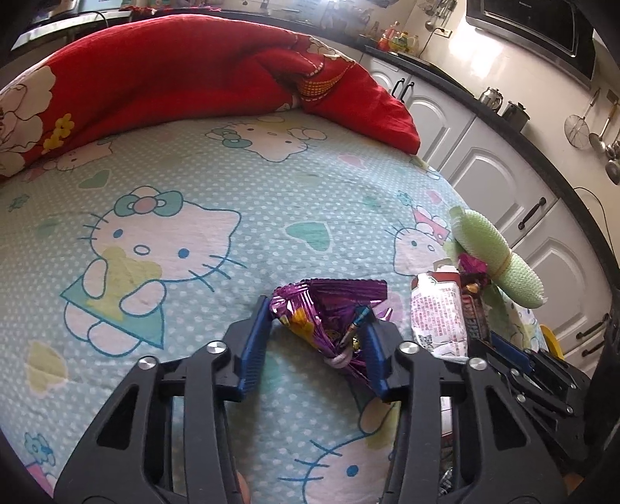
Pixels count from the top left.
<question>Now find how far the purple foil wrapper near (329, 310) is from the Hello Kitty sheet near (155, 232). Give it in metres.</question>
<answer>0.109 metres</answer>
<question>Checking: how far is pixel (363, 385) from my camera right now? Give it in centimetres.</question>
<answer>10.7 centimetres</answer>
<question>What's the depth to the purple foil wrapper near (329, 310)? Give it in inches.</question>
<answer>4.3 inches</answer>
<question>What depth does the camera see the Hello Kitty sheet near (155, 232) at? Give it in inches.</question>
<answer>4.8 inches</answer>
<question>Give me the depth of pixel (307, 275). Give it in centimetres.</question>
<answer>13.9 centimetres</answer>
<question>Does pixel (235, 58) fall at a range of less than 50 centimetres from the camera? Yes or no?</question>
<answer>yes</answer>
